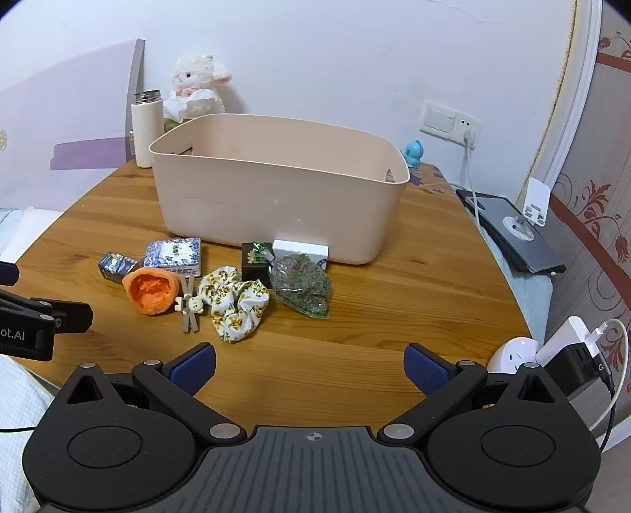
[request] Which one is deeper in the image, the spot at pixel [291, 352] or the spot at pixel [238, 67]?
[reply] the spot at pixel [238, 67]
[request] Which one is deeper in the image, the spot at pixel [143, 135] or the spot at pixel [385, 388]?
[reply] the spot at pixel [143, 135]
[request] Which one is deeper in the image, the spot at pixel [233, 410] or the spot at pixel [373, 352]?
[reply] the spot at pixel [373, 352]
[request] From this vantage point, how far off is the spot at pixel [458, 293]? A rough figure will do.
[reply] 34cm
